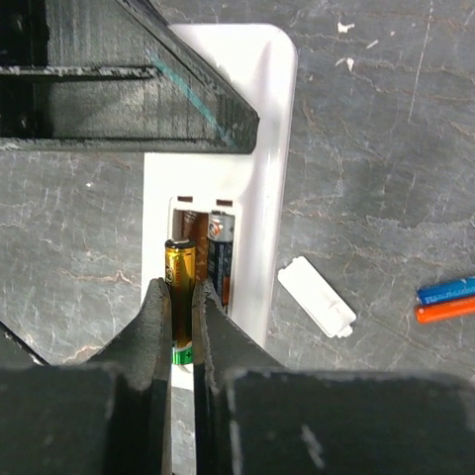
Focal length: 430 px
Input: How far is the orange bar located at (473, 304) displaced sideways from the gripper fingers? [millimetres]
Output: Right: 171 millimetres
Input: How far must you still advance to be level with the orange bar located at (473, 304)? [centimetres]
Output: Approximately 4.9 centimetres
